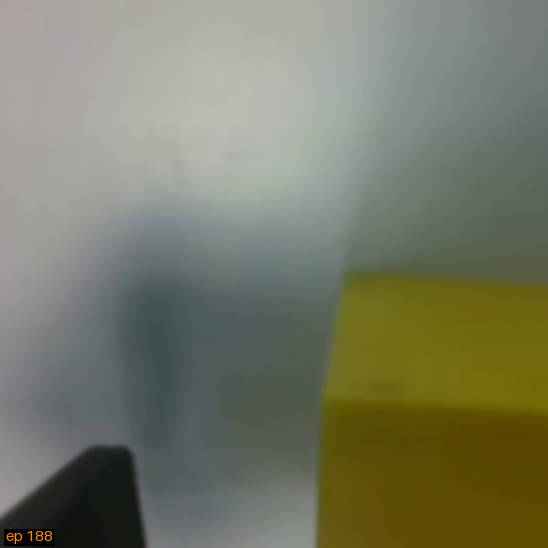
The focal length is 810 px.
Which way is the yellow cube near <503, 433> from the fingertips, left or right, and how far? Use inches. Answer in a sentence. My estimate is 0.4 in to the right.
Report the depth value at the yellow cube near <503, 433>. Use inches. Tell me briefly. Somewhere near 3.8 in.
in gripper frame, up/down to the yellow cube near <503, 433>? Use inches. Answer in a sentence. Go 0.8 in up.
